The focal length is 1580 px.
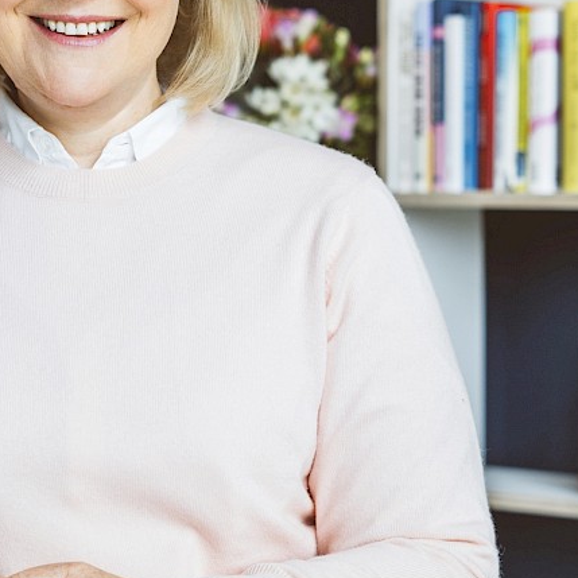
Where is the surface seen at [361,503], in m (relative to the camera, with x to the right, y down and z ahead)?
(0.07, 0.20, 1.52)

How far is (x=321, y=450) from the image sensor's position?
1566mm

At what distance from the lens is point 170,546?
5.04 ft

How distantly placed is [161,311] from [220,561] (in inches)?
9.9

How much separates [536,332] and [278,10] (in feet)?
2.26

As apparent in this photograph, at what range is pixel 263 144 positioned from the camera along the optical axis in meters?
1.69

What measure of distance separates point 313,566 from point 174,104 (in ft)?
1.81

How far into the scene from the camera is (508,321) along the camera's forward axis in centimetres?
265

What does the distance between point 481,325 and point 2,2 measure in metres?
1.28

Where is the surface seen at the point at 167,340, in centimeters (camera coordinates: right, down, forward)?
(-12, 5, 154)

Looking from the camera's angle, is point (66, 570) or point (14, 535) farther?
point (14, 535)

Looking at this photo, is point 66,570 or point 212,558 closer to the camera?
point 66,570

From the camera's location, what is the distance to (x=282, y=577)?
1358 mm

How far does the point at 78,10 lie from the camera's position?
5.21 feet

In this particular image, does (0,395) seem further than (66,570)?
Yes

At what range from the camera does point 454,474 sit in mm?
1520

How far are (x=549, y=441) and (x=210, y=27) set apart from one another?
1.15 m

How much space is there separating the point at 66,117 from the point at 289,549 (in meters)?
0.50

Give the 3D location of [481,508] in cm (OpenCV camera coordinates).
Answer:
(19, 21, 155)

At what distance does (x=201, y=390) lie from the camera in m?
1.52

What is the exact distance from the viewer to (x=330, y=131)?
8.03 feet
